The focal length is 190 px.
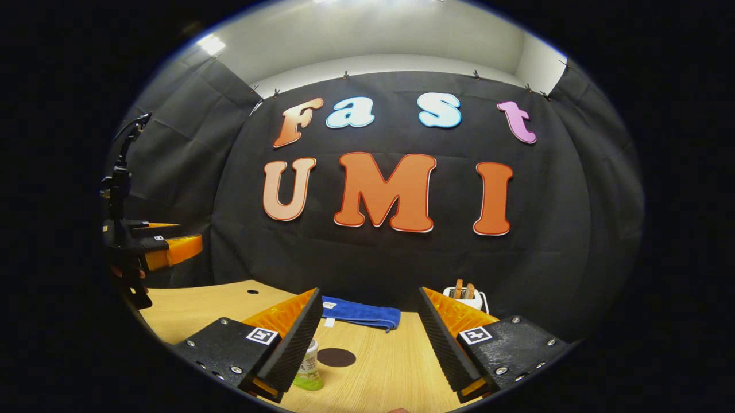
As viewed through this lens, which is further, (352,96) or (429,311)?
(352,96)

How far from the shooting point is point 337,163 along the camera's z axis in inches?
28.53

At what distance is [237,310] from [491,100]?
5.019 feet

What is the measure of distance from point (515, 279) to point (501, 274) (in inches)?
3.38

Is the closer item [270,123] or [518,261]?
[518,261]

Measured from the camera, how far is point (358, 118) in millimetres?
772

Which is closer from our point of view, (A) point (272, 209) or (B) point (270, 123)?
(A) point (272, 209)

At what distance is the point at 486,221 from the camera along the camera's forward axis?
55.1 centimetres

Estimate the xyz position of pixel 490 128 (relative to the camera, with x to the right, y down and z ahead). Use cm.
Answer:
(53.8, -41.8, 60.4)

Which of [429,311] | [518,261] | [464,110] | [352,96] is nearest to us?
[429,311]

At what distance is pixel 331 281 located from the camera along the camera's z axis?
2.181 ft

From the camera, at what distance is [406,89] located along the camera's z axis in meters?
0.76

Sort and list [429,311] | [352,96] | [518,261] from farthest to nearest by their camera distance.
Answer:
[352,96], [518,261], [429,311]

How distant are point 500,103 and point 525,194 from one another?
1.899ft

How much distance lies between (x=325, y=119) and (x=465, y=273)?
99.9 centimetres

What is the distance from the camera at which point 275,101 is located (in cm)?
99.7

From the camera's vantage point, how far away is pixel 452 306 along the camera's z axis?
0.10 meters

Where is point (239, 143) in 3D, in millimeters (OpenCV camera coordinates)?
(-882, -521, 936)

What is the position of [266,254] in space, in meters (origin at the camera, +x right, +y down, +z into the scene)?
(-0.472, 0.228, 0.733)

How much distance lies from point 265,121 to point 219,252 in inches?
38.28

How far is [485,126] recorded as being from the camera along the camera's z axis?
61.2 centimetres

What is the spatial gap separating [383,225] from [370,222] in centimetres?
4.8

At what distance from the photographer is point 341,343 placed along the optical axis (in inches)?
14.85
